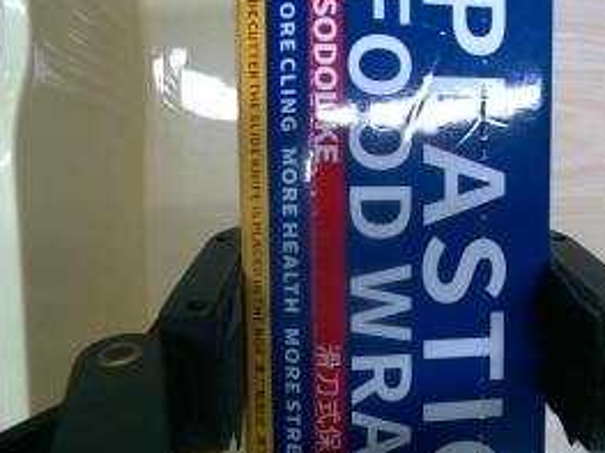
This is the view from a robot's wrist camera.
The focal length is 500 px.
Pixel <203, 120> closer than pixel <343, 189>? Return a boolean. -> False
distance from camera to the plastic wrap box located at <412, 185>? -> The camera is 0.083 metres from the plastic wrap box located at <412, 185>.
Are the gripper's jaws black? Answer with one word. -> Yes
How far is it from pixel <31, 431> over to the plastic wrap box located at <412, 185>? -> It comes to 0.066 metres.
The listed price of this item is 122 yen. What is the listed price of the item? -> 122 yen
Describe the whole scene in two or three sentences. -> A mostly blue box with red and yellow stripes and large white lettering sits between two black gripper jaws. To the left is a shiny cream-coloured surface, and a light wood-look surface shows on the right. Bright reflections appear on the box and on the surface to the left.
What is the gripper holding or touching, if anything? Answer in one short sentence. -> The gripper is holding a box of plastic food wrap between its jaws.
